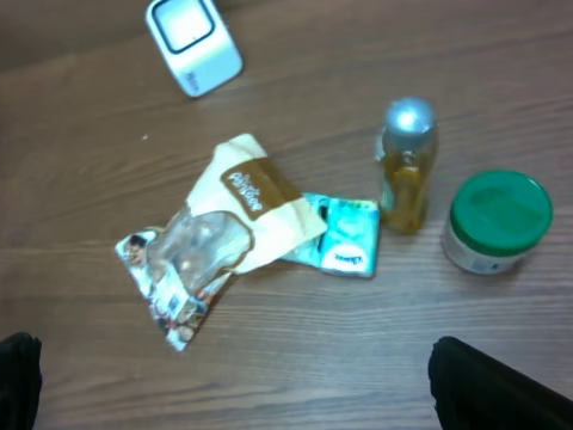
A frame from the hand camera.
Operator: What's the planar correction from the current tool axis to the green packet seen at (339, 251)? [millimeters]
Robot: 91 mm to the right, then 120 mm down
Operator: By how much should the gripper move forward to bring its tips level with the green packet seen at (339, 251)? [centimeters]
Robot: 25.8 cm
